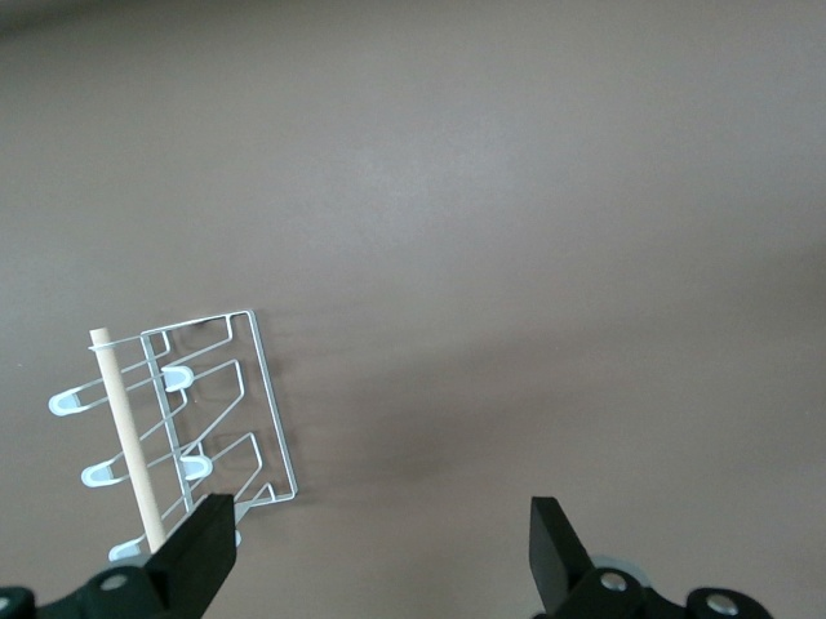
Q1. Robot self-check: advance 400 millimetres in gripper direction; still short of the pale dowel seen at (112, 381)? (yes/no)
A1. no

Q2. Compared with the jaws, is the pale dowel seen at (112, 381) on the left or the right?
A2. left

